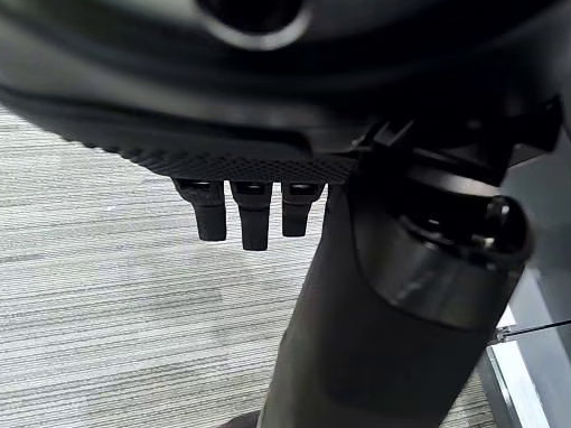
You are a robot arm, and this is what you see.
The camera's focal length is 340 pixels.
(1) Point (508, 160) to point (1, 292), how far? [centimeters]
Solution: The straight-line distance between point (508, 160) and point (1, 292) is 73.5 centimetres.
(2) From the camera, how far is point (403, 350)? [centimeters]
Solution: Point (403, 350) has a depth from the camera of 5.9 centimetres.
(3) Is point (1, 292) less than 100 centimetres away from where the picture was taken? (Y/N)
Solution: Y
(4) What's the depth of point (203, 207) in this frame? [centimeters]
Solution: Looking through the camera, point (203, 207) is about 13.7 centimetres away.
